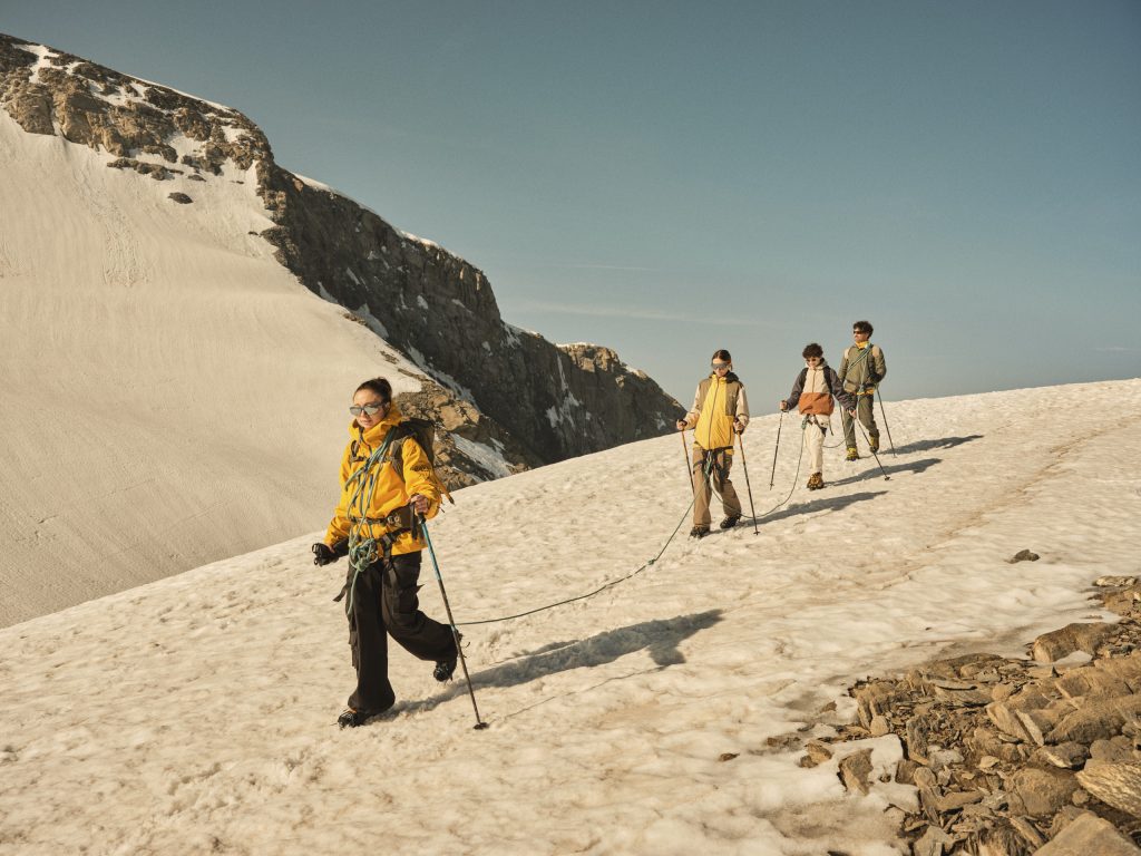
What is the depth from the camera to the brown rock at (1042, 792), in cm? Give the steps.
Opposite edges: (1006, 787), (1077, 787)
Actual size across the line of sight ≈ 34.5 cm
Apparent size = 1077 - 1006 = 71 px
Focal length ≈ 660 px
Distance from the camera = focal length × actual size / apparent size = 660 × 34.5 / 71 = 320.7 cm
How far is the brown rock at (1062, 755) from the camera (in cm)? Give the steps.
Opposite edges: (1034, 754), (1089, 754)
Actual size across the line of sight ≈ 28.3 cm
Apparent size = 1089 - 1034 = 55 px
Distance from the camera = focal length × actual size / apparent size = 660 × 28.3 / 55 = 339.6 cm
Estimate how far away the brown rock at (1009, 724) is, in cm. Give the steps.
Opposite edges: (990, 703), (1029, 742)
Actual size across the line of sight ≈ 32.4 cm
Apparent size = √((1029 - 990)² + (742 - 703)²) = 55 px
Distance from the camera = focal length × actual size / apparent size = 660 × 32.4 / 55 = 388.8 cm
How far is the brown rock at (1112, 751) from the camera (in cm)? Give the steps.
Opposite edges: (1089, 747), (1140, 752)
Actual size across the line of sight ≈ 26.6 cm
Apparent size = √((1140 - 1089)² + (752 - 747)²) = 51 px
Distance from the camera = focal length × actual size / apparent size = 660 × 26.6 / 51 = 344.2 cm
